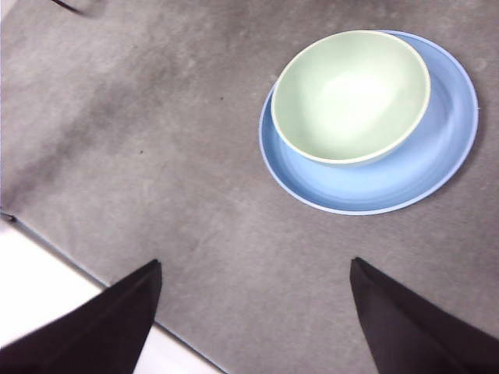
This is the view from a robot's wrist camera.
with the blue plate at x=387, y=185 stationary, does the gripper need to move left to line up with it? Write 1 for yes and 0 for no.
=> 0
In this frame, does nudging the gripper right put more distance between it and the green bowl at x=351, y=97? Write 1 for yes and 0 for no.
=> 0
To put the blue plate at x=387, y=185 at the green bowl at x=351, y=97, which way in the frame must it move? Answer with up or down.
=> Up
